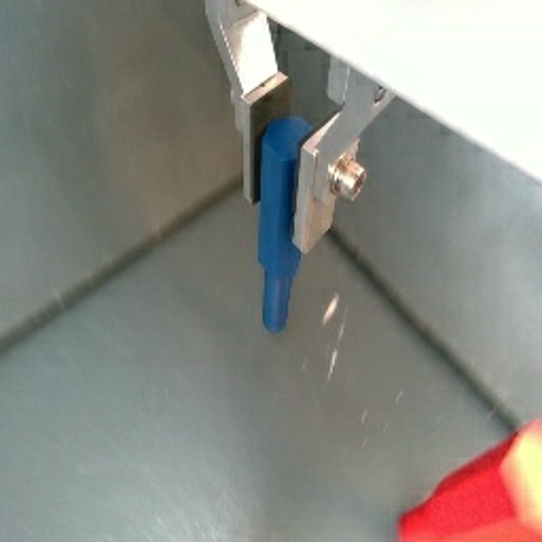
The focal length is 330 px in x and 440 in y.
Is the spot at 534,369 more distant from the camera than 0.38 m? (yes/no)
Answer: No.
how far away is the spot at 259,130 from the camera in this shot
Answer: 0.136 m.
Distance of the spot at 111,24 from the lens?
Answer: 0.225 m.
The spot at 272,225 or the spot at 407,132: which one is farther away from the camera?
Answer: The spot at 407,132.
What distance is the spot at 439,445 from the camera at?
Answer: 0.199 m.
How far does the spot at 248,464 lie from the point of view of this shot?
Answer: 0.190 m.
